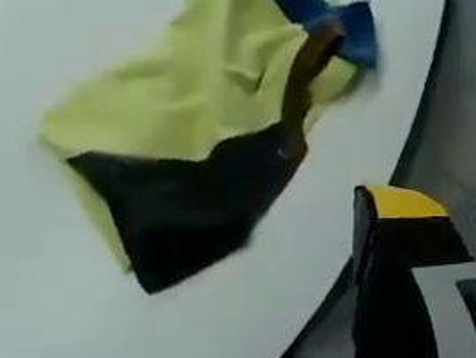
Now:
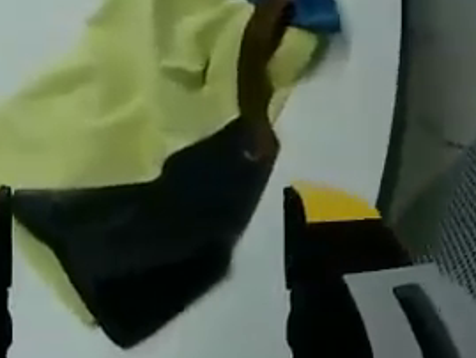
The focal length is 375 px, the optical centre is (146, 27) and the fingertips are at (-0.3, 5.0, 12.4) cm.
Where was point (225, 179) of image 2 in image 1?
[259, 169]
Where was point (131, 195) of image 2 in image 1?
[182, 169]
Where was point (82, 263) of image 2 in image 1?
[134, 216]
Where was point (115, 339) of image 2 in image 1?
[144, 284]
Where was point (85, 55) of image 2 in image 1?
[165, 50]
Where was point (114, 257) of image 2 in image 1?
[161, 215]
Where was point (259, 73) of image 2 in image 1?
[302, 90]
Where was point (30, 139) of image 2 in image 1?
[105, 112]
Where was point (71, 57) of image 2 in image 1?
[152, 50]
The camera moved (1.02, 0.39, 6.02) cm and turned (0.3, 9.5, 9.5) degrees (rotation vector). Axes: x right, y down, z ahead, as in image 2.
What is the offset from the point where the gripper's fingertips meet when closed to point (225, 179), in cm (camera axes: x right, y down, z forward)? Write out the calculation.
Match in image 1: (259, 169)
Lens distortion: significant, but it mostly cancels in the depth
Without the rotation = (259, 169) rotated by (-0.3, -9.5, -9.5) degrees = (215, 151)
Shift in y = 151 − 179 = -28 px
Pixels from centre = 151 − 27 = 124 px
Depth = (focal length × move down − pixels from centre × move ahead) / shift = (375 × 0.39 − 124 × 6.02) / (-28) = (146.25 − 746.48) / (-28) = -600.23 / (-28) = 21.4 cm
Right of the camera ≈ 4.8 cm
Down from the camera ≈ 9.3 cm
From the fingertips = (right, down, depth) − fingertips = (4.8, 9.3, 21.4) − (-0.3, 5.0, 12.4) = (5.1, 4.3, 9.0) cm
Between the fingers? no
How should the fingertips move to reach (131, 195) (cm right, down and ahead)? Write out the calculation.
Match in image 1: (182, 169)
Lens distortion: too large to triangulate
Depth by eye ≈ 21.5 cm
Right of the camera ≈ -0.9 cm
Down from the camera ≈ 10.4 cm
From the fingertips = (right, down, depth) − fingertips = (-0.9, 10.4, 21.5) − (-0.3, 5.0, 12.4) = (-0.6, 5.4, 9.1) cm
Between the fingers? no
